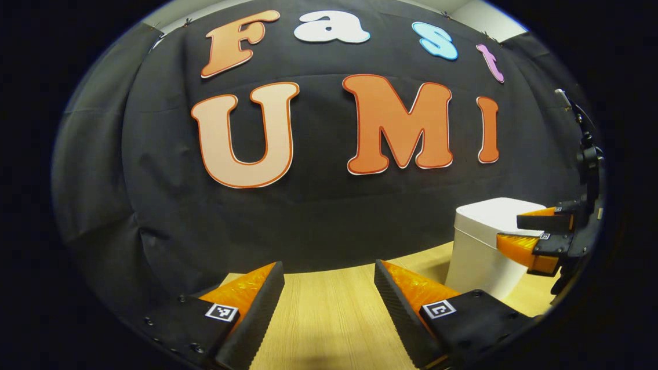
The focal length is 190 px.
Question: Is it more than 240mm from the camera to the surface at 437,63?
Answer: Yes.

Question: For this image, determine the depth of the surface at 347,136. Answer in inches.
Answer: About 18.1in.

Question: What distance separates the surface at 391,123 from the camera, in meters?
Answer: About 0.460m.

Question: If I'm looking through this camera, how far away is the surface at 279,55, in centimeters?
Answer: About 39.4cm.

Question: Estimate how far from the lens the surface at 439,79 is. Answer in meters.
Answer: About 0.451m.

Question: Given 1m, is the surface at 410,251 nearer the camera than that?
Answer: Yes.

